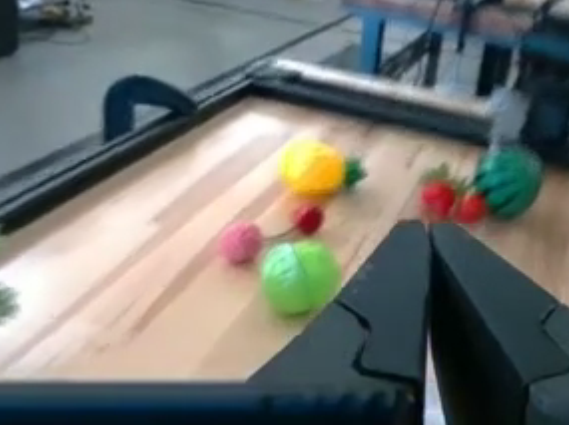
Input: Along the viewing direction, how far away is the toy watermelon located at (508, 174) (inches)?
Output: Roughly 22.3 inches from the viewpoint.
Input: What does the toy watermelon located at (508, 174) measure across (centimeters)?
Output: About 5.8 centimeters.
